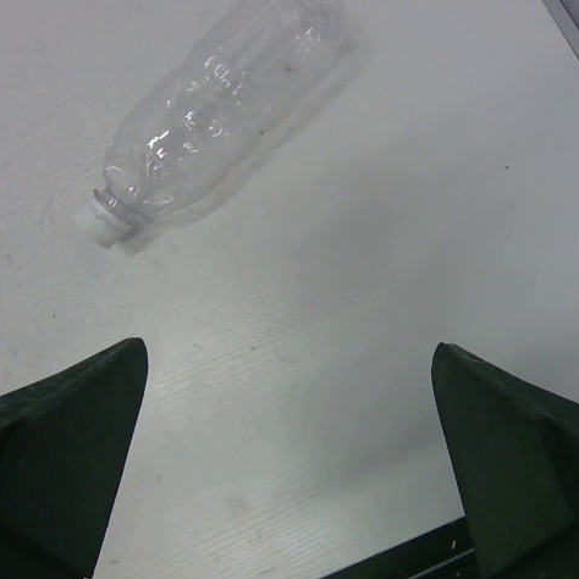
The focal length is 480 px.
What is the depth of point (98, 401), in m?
0.112
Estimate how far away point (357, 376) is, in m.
0.301
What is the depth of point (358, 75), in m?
0.332
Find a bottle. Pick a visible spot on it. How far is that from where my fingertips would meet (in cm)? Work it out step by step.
Where the fingertips would meet: pixel (288, 352), depth ≈ 14.9 cm
Bottle: pixel (260, 58), depth ≈ 31.0 cm
Ahead = object depth - fingertip depth = 31.0 - 14.9 = 16.1 cm
Right of the fingertips ≈ -2.1 cm
Down from the fingertips ≈ -17.0 cm
Total distance = √(ahead² + right² + down²) = √(16.1² + (-2.1)² + (-17.0)²) = 23.5 cm
